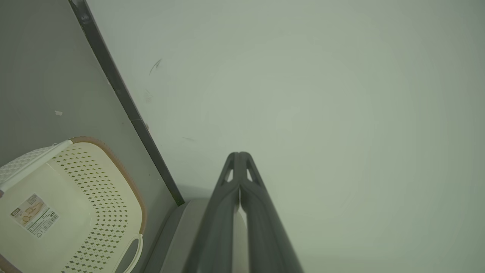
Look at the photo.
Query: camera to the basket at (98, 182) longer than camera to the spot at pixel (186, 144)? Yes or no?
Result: No.
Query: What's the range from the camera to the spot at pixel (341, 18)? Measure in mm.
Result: 396 mm.
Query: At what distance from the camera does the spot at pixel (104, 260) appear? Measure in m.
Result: 0.380 m.
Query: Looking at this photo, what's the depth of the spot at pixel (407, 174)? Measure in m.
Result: 0.595 m.
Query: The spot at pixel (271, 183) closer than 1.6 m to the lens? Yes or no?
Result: Yes.
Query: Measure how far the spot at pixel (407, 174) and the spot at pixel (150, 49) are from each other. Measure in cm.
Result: 87.6 cm.
